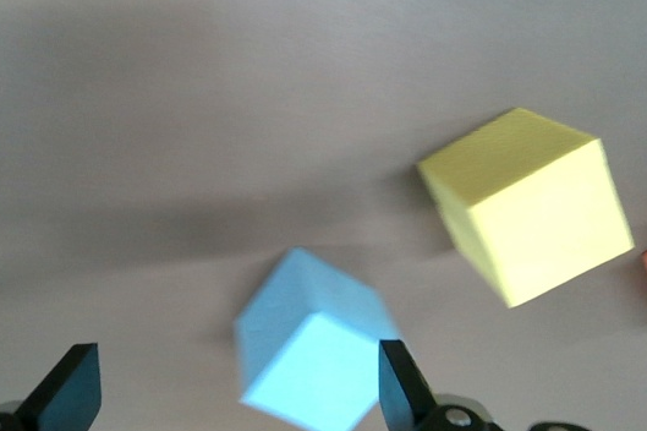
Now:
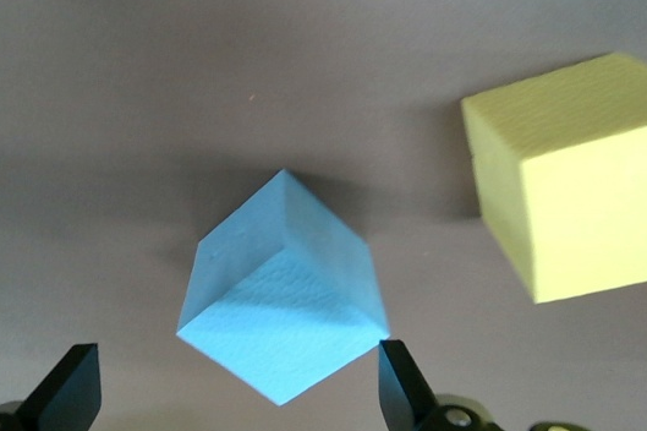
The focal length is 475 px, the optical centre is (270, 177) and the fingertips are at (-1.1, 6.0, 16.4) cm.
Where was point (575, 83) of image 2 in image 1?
[495, 137]
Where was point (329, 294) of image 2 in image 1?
[357, 339]
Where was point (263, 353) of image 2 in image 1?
[317, 399]
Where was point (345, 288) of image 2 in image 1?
[367, 331]
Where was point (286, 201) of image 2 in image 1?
[305, 273]
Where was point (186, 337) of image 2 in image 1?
[247, 402]
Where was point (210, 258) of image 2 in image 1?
[254, 333]
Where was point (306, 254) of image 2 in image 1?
[331, 311]
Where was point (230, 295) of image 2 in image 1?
[277, 360]
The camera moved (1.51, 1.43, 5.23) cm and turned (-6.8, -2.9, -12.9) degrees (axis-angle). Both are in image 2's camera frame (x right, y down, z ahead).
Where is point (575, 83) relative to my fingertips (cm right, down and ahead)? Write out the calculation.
In image 1: (495, 137)
Lens distortion: small
Without the rotation = (495, 137) rotated by (6.8, 2.9, 12.9) degrees = (538, 134)
Parallax in y = 134 - 83 = 51 px
Pixels from centre = 134 - 177 = -43 px
Depth = (focal length * move down - pixels from centre * move ahead) / parallax = (475 * 1.43 - (-43) * 5.23) / 51 = (679.25 - (-224.89)) / 51 = 904.14 / 51 = 17.7 cm
Right of the camera = (x - centre x) * depth / focal length = (575 - 270) * 17.7 / 475 = 11.4 cm
Down from the camera = (y - centre y) * depth / focal length = (83 - 177) * 17.7 / 475 = -3.5 cm
From the fingertips = (right, down, depth) - fingertips = (11.4, -3.5, 17.7) - (-1.1, 6.0, 16.4) = (12.5, -9.5, 1.3) cm
Would the fingertips close on that exact spot? no
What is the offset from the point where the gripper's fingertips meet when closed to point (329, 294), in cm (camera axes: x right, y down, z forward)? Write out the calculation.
In image 1: (357, 339)
Lens distortion: small
Without the rotation = (357, 339) rotated by (6.8, 2.9, 12.9) degrees = (347, 297)
Parallax in x = 347 - 329 = 18 px
Pixels from centre = 347 - 270 = 77 px
Depth = (focal length * move right - pixels from centre * move ahead) / parallax = (475 * 1.51 - 77 * 5.23) / 18 = (717.25 - 402.71) / 18 = 314.54 / 18 = 17.5 cm
Right of the camera = (x - centre x) * depth / focal length = (329 - 270) * 17.5 / 475 = 2.2 cm
Down from the camera = (y - centre y) * depth / focal length = (294 - 177) * 17.5 / 475 = 4.3 cm
From the fingertips = (right, down, depth) - fingertips = (2.2, 4.3, 17.5) - (-1.1, 6.0, 16.4) = (3.3, -1.7, 1.1) cm
Would the fingertips close on that exact spot? maybe
